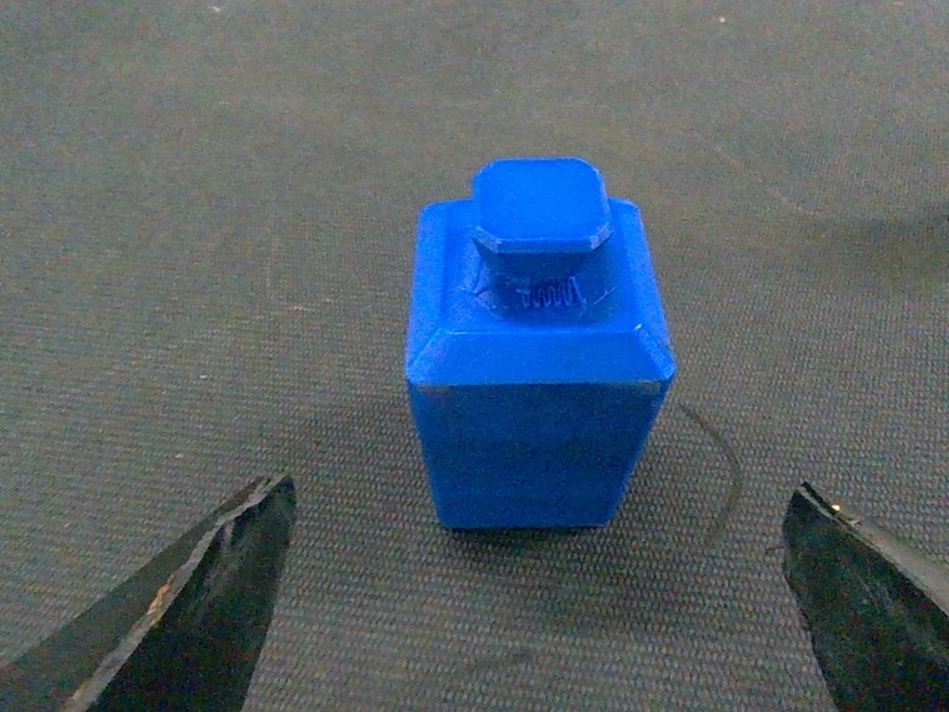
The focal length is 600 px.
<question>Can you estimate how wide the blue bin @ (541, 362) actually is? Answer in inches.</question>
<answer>1.8 inches</answer>
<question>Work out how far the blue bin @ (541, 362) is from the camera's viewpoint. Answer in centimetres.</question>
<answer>10.4 centimetres</answer>
